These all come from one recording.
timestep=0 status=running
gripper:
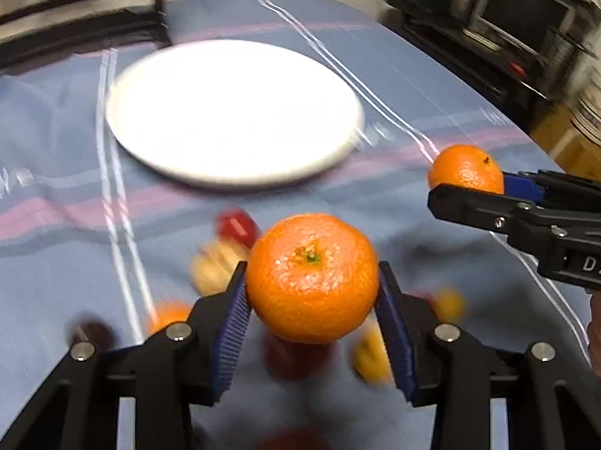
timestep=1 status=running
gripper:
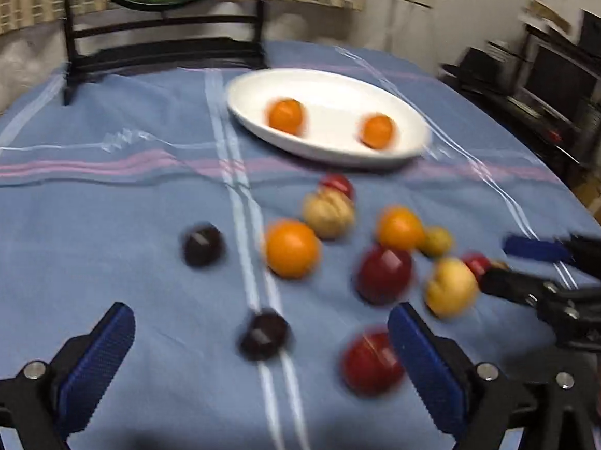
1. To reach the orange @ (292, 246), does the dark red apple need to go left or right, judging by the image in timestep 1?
left
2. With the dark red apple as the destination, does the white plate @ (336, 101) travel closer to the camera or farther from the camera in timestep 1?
closer
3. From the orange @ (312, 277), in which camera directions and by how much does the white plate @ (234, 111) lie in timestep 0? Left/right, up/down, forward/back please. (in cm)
left by 8.2 cm, then up by 10.3 cm, then forward by 24.7 cm
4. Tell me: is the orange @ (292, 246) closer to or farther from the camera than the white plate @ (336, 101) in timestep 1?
closer
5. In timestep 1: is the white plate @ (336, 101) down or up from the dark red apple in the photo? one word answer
up
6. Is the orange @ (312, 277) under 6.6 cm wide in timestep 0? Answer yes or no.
yes
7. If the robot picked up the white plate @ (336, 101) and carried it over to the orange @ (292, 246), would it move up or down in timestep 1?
down
